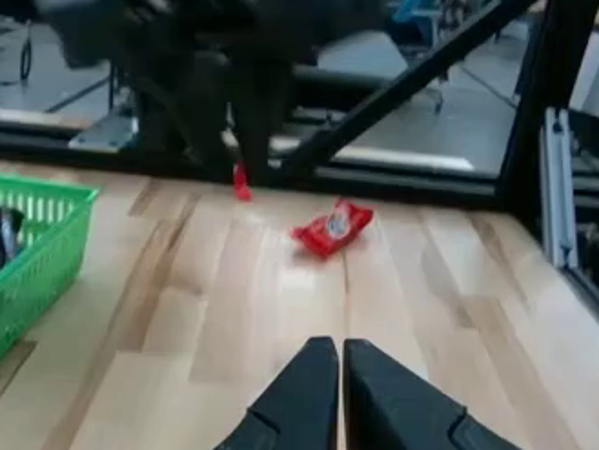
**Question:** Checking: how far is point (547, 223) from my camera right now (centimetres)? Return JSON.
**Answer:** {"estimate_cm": 52.5}

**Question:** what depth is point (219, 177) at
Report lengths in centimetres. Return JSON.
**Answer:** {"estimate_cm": 57.8}

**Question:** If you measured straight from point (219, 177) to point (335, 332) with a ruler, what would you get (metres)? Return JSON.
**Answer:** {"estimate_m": 0.261}

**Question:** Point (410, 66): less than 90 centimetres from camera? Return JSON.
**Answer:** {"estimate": true}

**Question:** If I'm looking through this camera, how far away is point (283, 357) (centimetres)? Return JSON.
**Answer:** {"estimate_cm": 33.5}

